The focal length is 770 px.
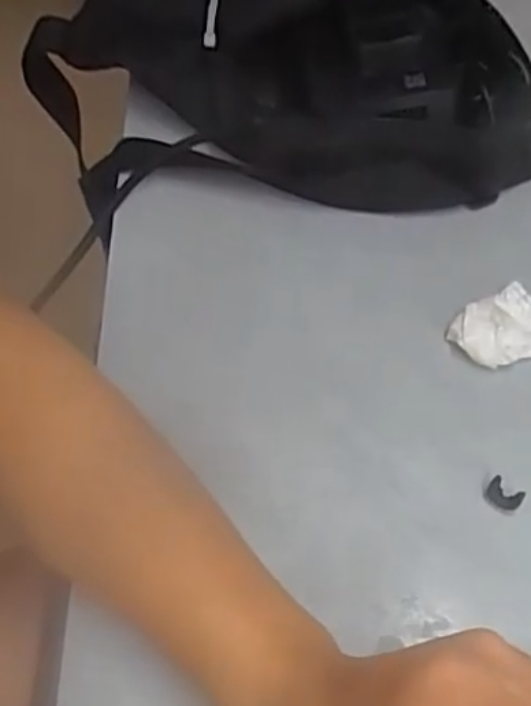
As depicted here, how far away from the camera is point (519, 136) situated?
0.430 metres

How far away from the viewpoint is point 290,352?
385 mm

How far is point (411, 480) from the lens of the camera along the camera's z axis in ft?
1.098

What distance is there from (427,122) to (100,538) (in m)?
0.271

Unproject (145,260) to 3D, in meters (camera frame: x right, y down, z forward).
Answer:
(-0.062, -0.048, 0.425)

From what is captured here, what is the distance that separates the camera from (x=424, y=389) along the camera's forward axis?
0.365 metres

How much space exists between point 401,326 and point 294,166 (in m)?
0.106

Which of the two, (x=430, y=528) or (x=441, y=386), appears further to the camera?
(x=441, y=386)

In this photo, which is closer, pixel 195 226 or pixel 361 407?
pixel 361 407

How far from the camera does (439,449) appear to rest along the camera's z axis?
0.343m

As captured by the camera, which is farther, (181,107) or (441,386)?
(181,107)

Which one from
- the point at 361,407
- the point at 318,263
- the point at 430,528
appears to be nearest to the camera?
the point at 430,528

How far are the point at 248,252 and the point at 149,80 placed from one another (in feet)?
0.377

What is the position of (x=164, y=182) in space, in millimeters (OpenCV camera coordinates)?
(-54, -92, 446)

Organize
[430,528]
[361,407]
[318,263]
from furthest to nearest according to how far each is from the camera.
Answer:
[318,263] > [361,407] > [430,528]

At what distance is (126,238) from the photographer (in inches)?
16.94

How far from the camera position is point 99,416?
0.307m

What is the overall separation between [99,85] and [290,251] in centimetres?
24.5

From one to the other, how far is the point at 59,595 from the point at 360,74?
1.077 ft

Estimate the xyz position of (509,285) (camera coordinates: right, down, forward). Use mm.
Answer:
(122, -34, 381)

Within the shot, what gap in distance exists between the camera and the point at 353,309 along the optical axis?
0.398 metres

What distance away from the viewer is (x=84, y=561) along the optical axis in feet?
0.895

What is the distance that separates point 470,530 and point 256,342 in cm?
14.3
